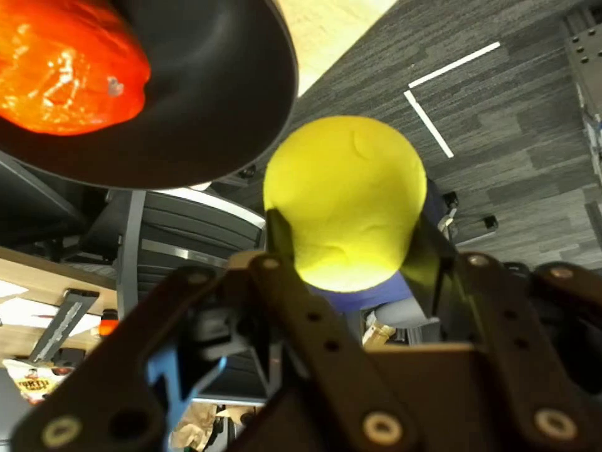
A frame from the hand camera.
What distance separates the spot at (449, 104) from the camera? 1.48 m
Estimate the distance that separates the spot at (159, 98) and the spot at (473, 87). 1.34 m
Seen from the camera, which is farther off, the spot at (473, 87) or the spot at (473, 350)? the spot at (473, 87)
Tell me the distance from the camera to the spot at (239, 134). 0.27 m
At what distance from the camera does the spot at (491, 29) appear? 1.26 m
